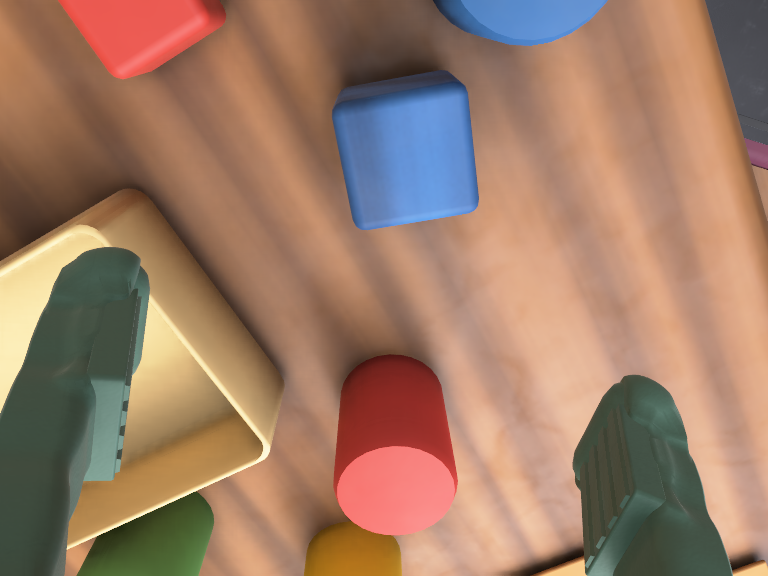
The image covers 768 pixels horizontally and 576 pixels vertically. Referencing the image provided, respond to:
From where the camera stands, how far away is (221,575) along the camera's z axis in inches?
15.04

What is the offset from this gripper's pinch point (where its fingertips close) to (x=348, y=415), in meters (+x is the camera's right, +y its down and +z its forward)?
(-0.015, 0.043, 0.148)

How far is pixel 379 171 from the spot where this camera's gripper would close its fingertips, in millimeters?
105

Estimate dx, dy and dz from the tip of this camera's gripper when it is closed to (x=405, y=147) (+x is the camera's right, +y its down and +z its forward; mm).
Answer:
(9, -69, 82)

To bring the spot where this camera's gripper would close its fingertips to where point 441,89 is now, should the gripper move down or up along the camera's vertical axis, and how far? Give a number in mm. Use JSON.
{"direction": "up", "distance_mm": 88}

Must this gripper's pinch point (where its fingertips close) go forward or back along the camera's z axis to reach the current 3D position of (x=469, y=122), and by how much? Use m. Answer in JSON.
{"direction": "forward", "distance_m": 0.080}

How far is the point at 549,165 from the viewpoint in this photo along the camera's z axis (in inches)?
10.65

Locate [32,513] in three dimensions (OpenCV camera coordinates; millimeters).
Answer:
(-40, 26, 68)

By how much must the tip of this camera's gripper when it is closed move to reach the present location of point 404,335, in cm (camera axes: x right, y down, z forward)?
(1.2, 0.7, 17.3)

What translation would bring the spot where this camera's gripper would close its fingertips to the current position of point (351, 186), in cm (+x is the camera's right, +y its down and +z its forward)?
(-1.1, -5.6, 8.8)

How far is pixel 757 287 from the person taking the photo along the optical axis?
0.30 meters

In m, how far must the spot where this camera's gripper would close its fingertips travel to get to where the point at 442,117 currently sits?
0.11

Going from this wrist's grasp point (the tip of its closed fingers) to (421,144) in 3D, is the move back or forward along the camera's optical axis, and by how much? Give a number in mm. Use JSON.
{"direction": "forward", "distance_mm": 81}

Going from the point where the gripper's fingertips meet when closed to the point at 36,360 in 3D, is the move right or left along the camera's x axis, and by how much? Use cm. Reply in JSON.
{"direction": "left", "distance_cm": 5.3}

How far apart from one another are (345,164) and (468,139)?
0.151ft

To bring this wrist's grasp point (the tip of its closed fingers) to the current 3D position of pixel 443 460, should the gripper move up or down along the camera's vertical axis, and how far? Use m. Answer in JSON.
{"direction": "down", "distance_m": 0.056}

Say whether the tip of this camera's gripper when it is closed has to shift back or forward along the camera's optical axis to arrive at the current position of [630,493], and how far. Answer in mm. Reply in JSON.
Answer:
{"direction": "back", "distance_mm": 32}

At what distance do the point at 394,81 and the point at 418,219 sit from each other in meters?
0.06

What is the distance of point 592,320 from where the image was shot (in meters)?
0.31

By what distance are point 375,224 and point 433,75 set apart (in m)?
0.06
